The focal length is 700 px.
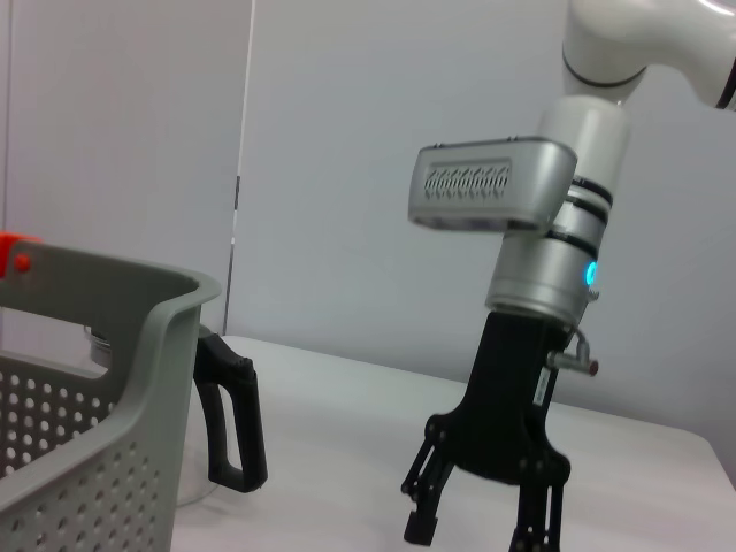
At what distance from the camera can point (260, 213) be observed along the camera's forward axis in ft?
2.896

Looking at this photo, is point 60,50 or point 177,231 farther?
point 177,231

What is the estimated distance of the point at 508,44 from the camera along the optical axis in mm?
792

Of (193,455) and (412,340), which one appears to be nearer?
(193,455)

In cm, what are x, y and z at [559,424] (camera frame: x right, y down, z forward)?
(21.1, 15.3, 74.7)

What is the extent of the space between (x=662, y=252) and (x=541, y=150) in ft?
1.552

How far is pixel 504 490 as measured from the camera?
1.915 ft

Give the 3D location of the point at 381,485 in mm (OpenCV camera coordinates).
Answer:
(16, 164, 562)

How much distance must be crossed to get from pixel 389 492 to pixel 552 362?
218mm

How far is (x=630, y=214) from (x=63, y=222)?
584 mm

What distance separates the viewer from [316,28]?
2.730 ft

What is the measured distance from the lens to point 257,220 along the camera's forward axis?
0.885 metres

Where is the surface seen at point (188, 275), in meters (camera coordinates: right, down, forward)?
(-0.080, -0.002, 0.324)

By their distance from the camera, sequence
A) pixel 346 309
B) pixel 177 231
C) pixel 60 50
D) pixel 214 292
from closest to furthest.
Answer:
pixel 214 292 → pixel 60 50 → pixel 177 231 → pixel 346 309

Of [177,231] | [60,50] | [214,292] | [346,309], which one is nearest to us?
[214,292]

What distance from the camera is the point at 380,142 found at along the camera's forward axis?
838mm

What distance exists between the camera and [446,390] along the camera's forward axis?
0.802 metres

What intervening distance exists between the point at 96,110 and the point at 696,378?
68.3cm

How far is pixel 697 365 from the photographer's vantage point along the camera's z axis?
0.794 meters

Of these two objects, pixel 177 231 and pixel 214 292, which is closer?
pixel 214 292

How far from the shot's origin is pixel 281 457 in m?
0.587

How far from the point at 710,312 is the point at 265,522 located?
556mm

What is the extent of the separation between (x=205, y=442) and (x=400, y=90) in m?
0.464
